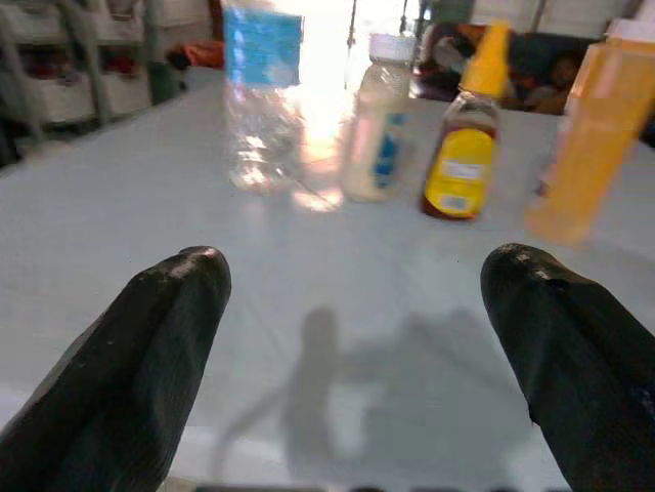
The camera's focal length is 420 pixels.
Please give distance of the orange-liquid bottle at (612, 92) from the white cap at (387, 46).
6.3 inches

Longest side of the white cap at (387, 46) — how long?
1.3 inches

